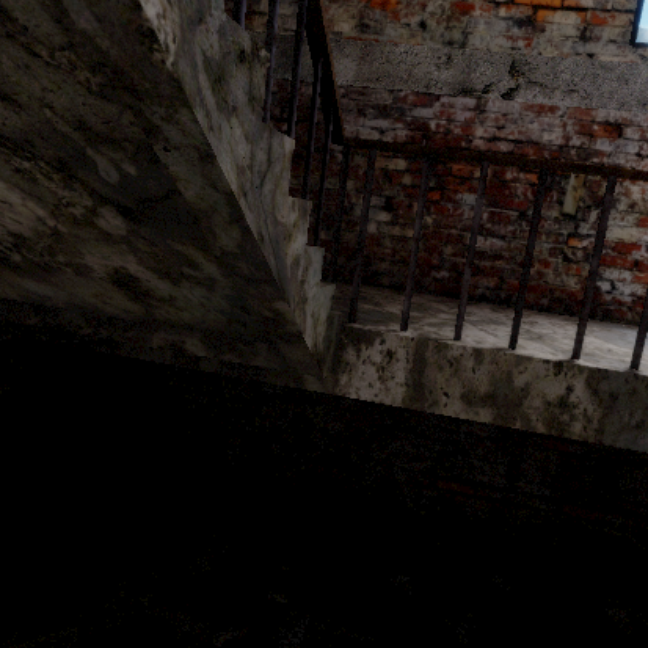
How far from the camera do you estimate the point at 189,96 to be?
86 cm

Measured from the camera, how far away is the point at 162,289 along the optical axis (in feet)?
6.10

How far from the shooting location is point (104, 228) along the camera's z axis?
1547 millimetres

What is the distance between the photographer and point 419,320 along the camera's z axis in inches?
99.6

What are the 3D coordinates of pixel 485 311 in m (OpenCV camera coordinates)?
(1.05, -0.08, 3.14)

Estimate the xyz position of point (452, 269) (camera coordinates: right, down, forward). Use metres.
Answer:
(0.95, -0.40, 3.57)

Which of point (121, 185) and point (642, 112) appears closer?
point (121, 185)

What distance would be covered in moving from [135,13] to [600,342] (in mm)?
2504

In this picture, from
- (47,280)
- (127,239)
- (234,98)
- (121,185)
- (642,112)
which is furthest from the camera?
(642,112)

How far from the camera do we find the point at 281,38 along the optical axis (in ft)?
12.0

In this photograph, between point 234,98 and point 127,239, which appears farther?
point 127,239

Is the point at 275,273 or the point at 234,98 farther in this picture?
the point at 275,273

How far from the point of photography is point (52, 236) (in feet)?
5.55

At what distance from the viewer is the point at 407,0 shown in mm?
3363

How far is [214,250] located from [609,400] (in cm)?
163

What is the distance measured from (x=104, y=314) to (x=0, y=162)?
3.24ft

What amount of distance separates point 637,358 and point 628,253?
63.3 inches

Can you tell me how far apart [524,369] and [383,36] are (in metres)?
2.65

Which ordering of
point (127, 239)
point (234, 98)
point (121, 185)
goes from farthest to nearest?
point (127, 239), point (121, 185), point (234, 98)

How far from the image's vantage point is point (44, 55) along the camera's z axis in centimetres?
98

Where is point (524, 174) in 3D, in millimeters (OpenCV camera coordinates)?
(1400, -1036, 3321)

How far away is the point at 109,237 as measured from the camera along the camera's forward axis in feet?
5.23

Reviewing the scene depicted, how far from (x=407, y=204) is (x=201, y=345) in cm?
203
